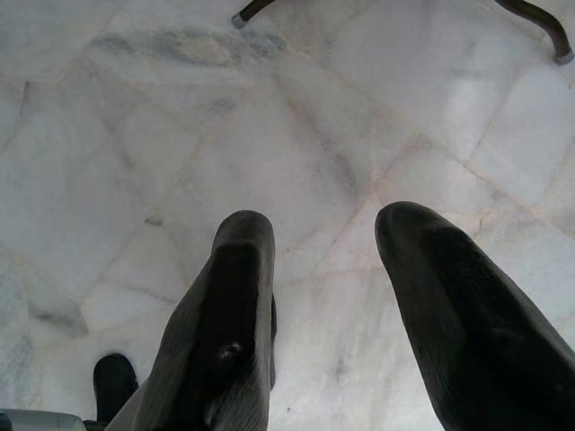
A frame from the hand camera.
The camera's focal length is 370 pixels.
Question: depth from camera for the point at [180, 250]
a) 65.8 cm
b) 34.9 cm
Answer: a) 65.8 cm

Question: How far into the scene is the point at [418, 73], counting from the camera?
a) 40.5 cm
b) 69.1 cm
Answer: b) 69.1 cm

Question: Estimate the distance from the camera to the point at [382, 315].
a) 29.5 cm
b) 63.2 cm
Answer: b) 63.2 cm

